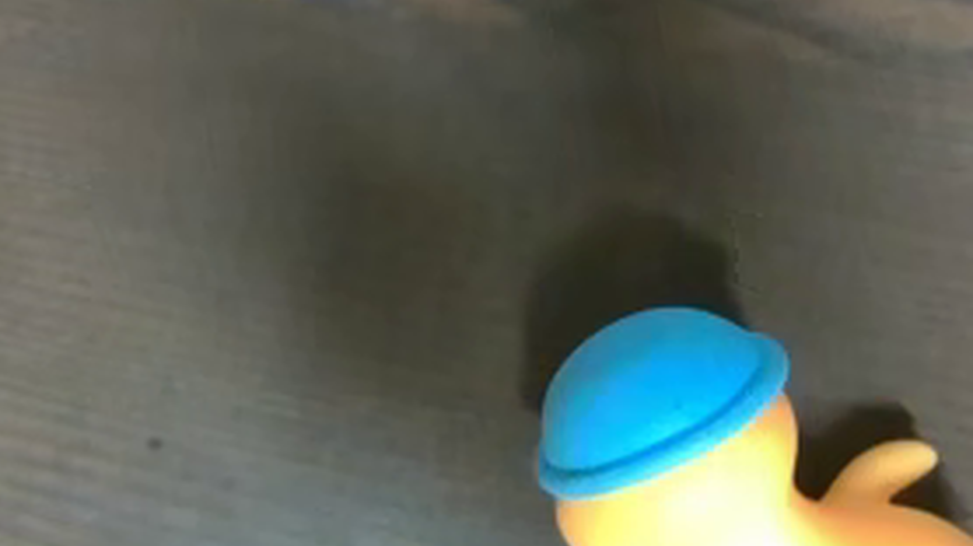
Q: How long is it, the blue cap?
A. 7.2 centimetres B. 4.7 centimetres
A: B.
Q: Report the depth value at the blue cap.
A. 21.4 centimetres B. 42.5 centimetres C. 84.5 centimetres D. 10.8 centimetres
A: A.
